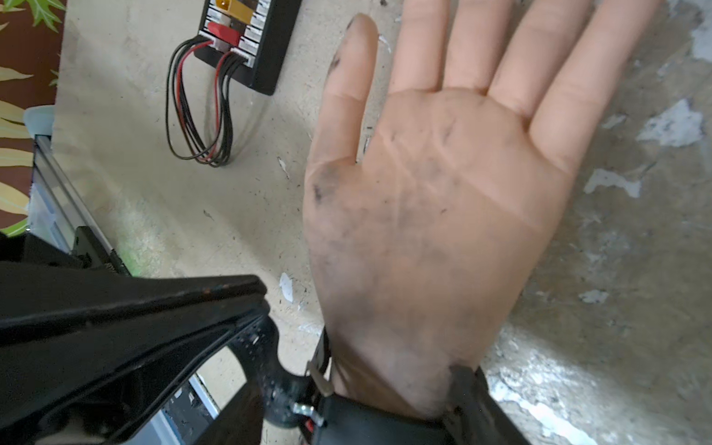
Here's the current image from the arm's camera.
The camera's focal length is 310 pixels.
Relative to the camera, the spot at pixel 443,218 sits at a depth of 4.0 in.
The spot at pixel 669,189 lies at roughly 4.1 in from the camera.
In camera coordinates, the spot at pixel 695,47 has a depth of 3.9 in.
The actual distance between the spot at pixel 99,283 and the spot at pixel 88,386 is close to 1.1 in.
The distance from the camera to the spot at pixel 612,254 is 4.4 in.
